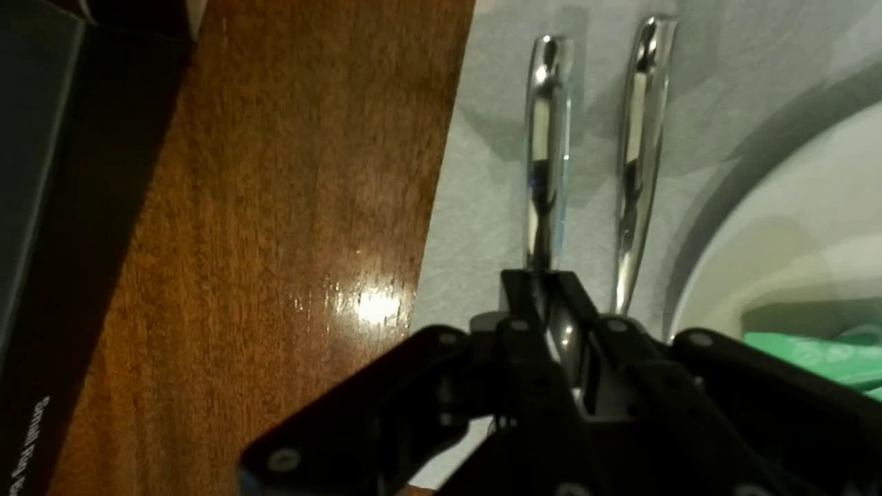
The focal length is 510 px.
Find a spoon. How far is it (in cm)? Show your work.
Location: (643, 138)
Edge pixels: (620, 161), (658, 166)
Apparent size = √((658 − 620)² + (166 − 161)²) = 38 px
Real size ≈ 1.6 cm
Distance from the camera = focal length × real size ÷ apparent size = 510 × 1.6 ÷ 38 = 21.5 cm
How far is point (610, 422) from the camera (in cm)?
9.6
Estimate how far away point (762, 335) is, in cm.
20.9
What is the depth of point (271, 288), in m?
0.245
